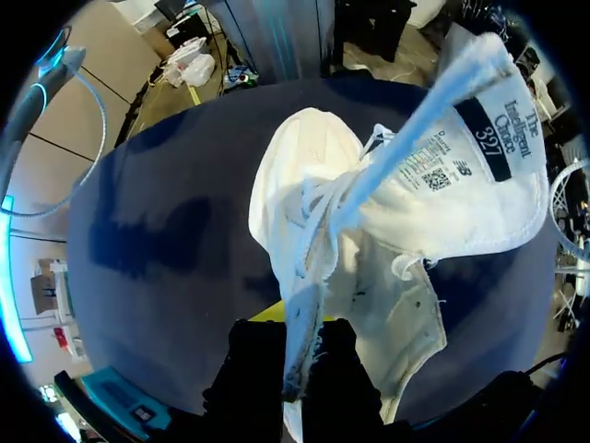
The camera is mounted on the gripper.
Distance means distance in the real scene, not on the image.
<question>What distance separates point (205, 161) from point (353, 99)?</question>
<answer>0.248 m</answer>
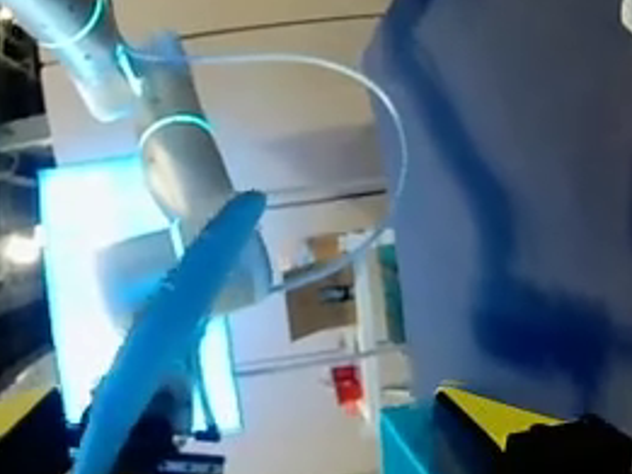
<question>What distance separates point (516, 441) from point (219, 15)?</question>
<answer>2.284 m</answer>
